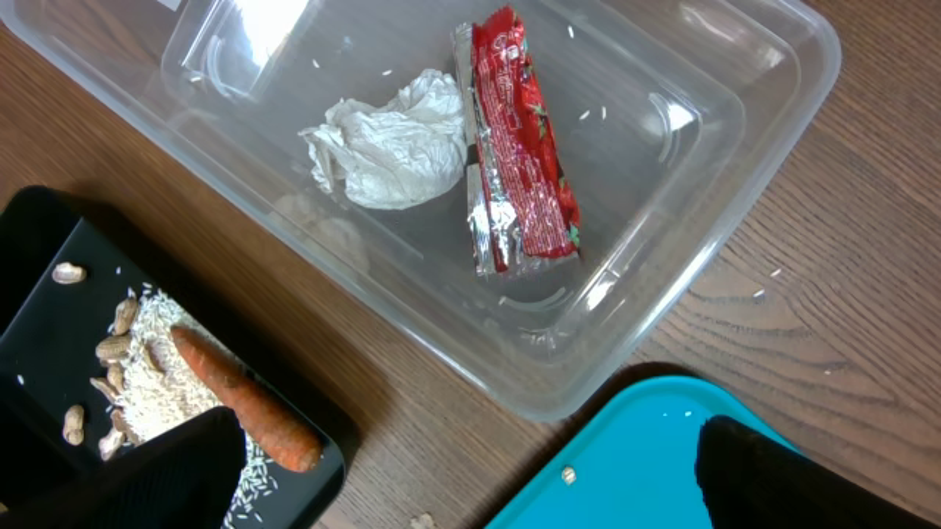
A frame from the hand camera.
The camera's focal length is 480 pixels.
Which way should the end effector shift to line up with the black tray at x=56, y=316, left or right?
left

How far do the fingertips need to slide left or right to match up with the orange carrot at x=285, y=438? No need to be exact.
Something like 112mm to the left.

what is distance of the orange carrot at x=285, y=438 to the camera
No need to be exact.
Depth: 289mm.

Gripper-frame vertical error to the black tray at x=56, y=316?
Go 106mm down.

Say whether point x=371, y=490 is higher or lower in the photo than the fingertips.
In the photo, point x=371, y=490 appears lower than the fingertips.

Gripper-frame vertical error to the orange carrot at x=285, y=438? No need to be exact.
You need 149mm down.

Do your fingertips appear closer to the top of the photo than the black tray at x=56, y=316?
No.

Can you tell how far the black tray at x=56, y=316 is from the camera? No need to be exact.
Its depth is about 332mm.

